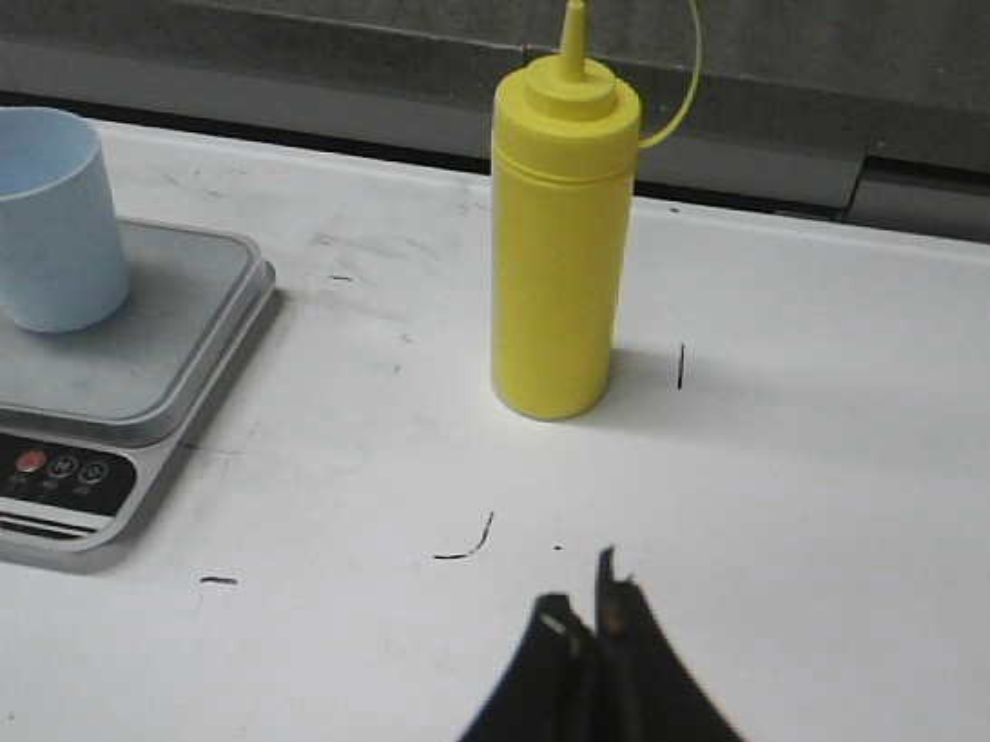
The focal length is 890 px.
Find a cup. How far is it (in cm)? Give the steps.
Location: (53, 218)
Edges: (64, 111), (64, 332)
Apparent size = 332 - 111 = 221 px
True size ~ 10.1 cm
Depth = focal length * true size / apparent size = 890 * 10.1 / 221 = 40.7 cm
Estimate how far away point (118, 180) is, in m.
0.578
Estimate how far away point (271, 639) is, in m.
0.369
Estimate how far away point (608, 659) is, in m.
0.093
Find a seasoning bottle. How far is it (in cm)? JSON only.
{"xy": [559, 245], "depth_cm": 37.9}
